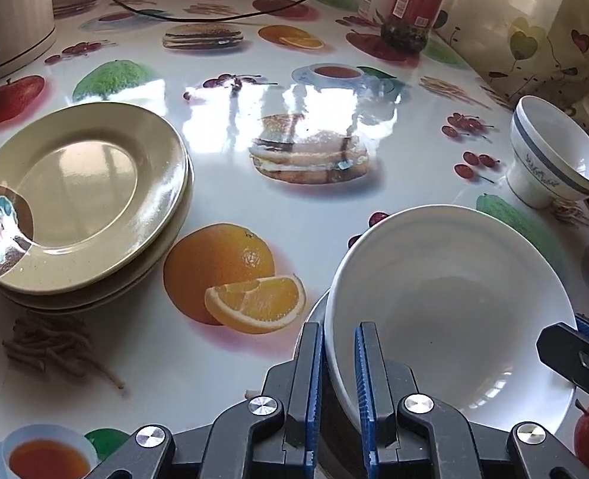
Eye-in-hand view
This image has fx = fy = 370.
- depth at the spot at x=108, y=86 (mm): 290
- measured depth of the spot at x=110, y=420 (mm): 149
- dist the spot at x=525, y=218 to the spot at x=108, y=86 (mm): 402
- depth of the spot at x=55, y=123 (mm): 211
